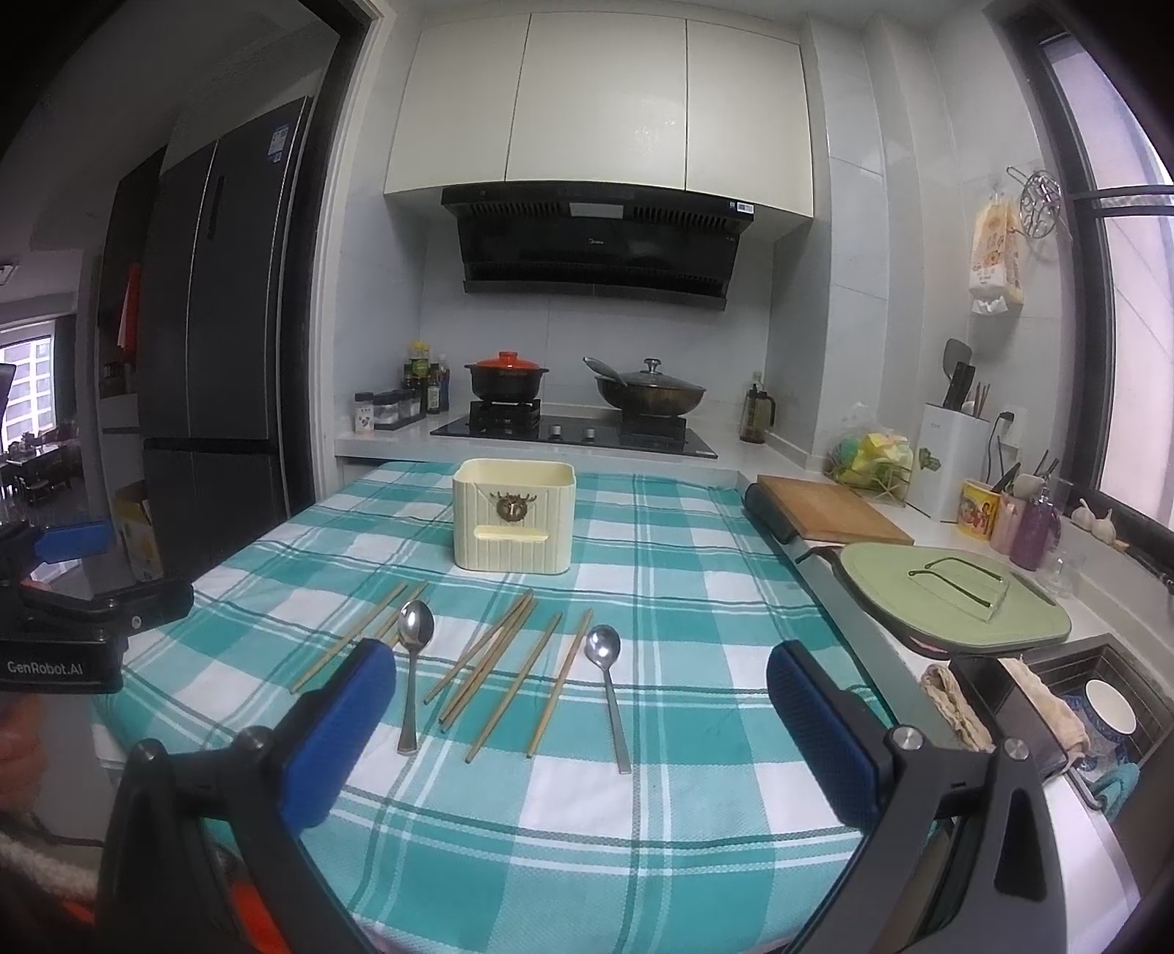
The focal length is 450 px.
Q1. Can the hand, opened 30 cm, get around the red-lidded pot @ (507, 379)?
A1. yes

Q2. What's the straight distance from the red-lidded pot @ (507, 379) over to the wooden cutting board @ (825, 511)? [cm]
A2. around 89 cm

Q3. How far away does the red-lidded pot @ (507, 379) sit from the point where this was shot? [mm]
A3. around 1215 mm

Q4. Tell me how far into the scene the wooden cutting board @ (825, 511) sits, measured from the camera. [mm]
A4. around 685 mm

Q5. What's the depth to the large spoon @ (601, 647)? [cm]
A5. around 44 cm

